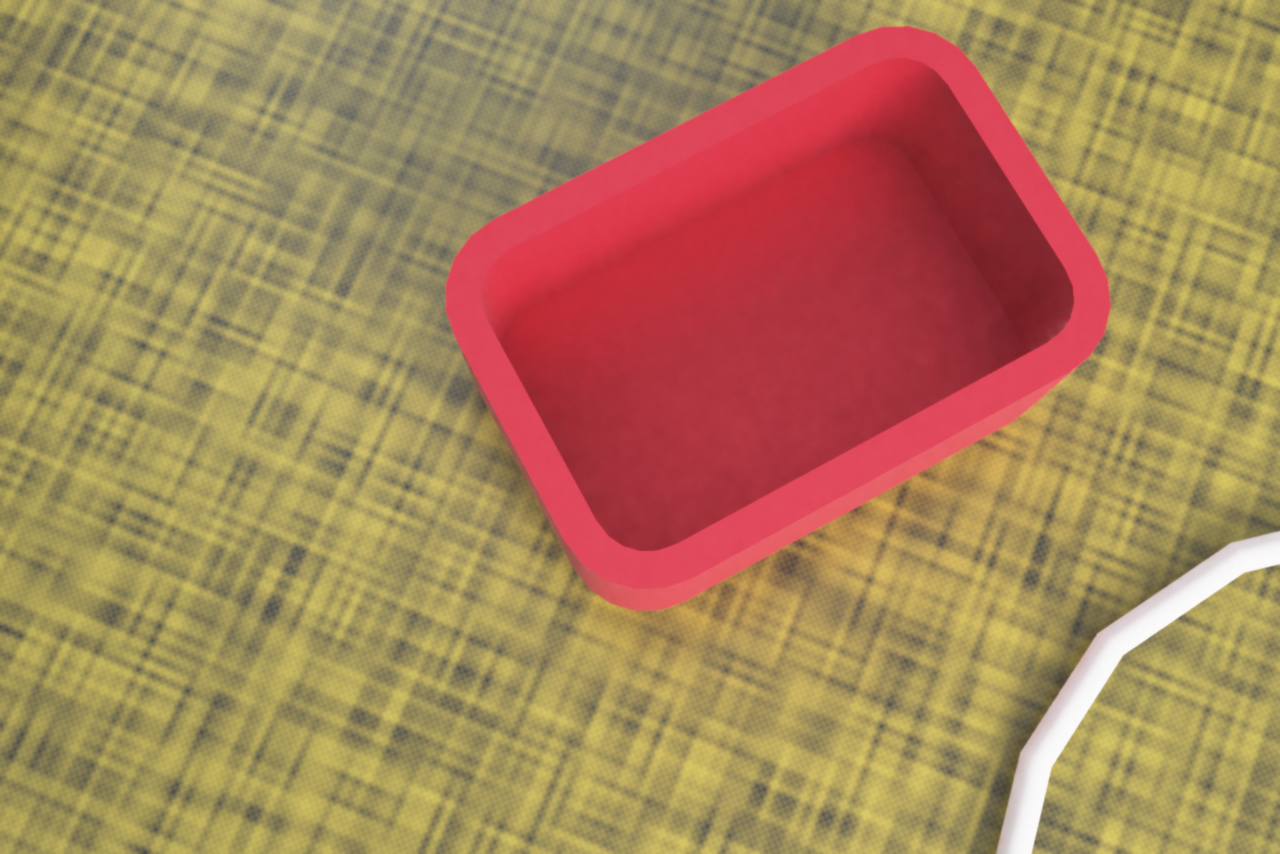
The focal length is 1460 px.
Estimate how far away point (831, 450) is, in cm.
26.4
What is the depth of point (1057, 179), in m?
0.278
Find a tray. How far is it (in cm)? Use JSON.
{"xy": [774, 313], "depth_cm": 26.9}
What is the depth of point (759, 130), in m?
0.246
